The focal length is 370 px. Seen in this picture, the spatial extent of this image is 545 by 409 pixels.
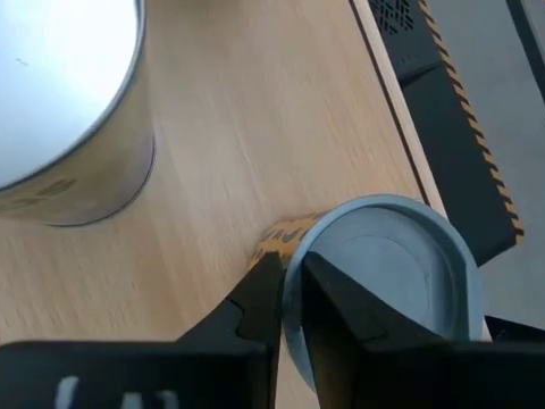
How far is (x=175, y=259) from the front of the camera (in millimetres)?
155

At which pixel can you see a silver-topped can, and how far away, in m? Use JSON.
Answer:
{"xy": [1, 102], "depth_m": 0.057}

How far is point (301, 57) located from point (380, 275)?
11.2 centimetres

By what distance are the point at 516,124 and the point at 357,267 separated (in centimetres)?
159.1

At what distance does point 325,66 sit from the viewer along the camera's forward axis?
0.184 meters

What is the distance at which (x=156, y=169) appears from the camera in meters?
0.156

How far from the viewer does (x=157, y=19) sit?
16.2 cm

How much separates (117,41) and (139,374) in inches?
2.18

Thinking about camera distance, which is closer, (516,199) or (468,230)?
(468,230)

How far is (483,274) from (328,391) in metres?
1.417

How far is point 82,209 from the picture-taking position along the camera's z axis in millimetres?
108

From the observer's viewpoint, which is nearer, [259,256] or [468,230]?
[259,256]

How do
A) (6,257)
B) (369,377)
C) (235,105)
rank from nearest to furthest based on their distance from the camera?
(369,377), (6,257), (235,105)

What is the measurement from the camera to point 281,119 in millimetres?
175

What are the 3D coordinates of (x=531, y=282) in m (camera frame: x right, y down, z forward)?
(0.927, 0.279, 1.353)

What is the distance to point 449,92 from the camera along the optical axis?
1.271 meters

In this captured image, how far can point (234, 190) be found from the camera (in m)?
0.165

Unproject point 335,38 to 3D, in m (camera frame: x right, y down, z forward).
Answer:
(0.031, -0.084, 0.188)
